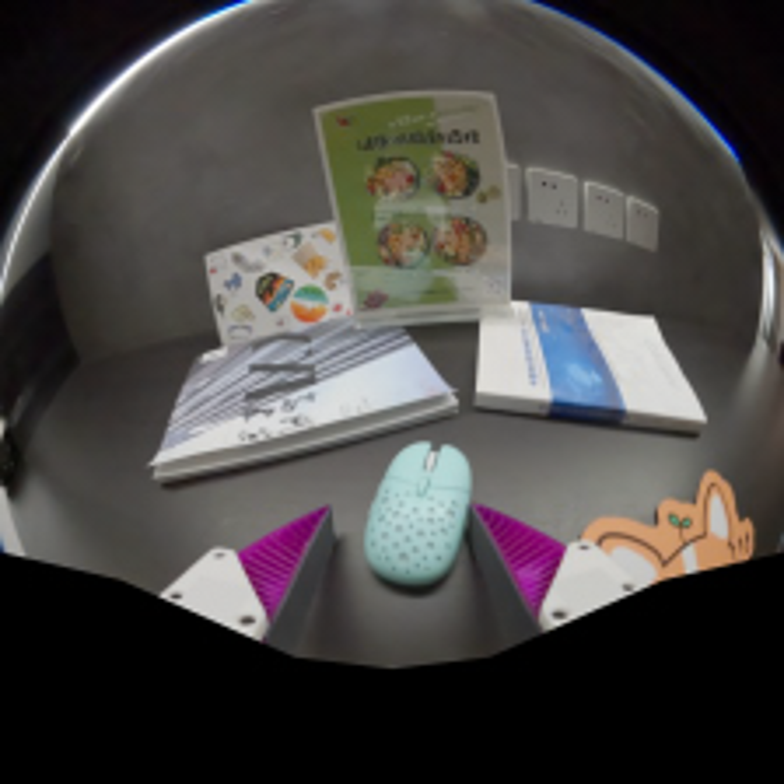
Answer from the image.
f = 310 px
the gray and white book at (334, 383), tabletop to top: 24 mm
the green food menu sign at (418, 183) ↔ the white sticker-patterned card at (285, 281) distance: 229 mm
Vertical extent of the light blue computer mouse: 55 mm
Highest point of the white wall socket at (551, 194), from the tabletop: 228 mm
